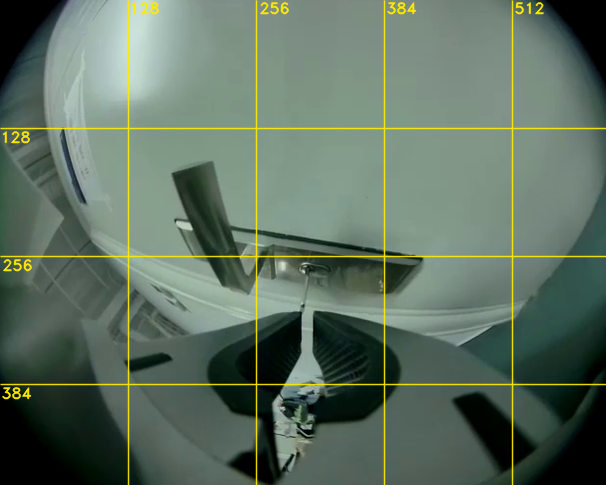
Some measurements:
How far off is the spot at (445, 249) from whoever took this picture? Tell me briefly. It's 11.2 centimetres away.
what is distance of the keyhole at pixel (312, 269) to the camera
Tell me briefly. About 15.8 centimetres from the camera.
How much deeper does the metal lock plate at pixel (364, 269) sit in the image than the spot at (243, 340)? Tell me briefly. Around 7.9 centimetres deeper.
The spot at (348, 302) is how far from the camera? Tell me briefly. Close to 19.3 centimetres.
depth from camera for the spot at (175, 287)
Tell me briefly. The depth is 27.7 centimetres.
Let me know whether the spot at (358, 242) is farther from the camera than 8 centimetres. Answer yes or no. yes
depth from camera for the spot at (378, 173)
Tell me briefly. That's 8.5 centimetres.
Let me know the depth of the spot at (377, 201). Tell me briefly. I'd say 9.8 centimetres.
